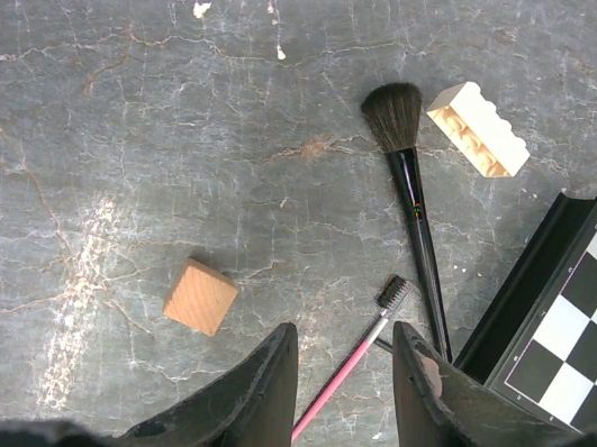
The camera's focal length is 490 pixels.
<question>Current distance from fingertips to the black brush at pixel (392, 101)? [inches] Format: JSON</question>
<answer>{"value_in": 7.3}</answer>
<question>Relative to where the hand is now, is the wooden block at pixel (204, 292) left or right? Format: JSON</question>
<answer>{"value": "left"}</answer>
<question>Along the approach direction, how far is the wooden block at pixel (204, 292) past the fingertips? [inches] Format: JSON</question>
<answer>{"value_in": 3.0}</answer>
